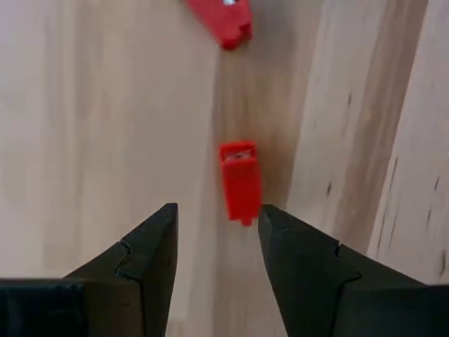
**Question:** Teleop check — nudging the hand 0.03 m forward, would it still be short of the red staple remover at (x=230, y=28)? True or false?
**Answer:** true

**Question:** Work out how much the end effector should move sideways and vertically to point at the red staple remover at (x=230, y=28).
**Answer:** 0.006 m right and 0.068 m up

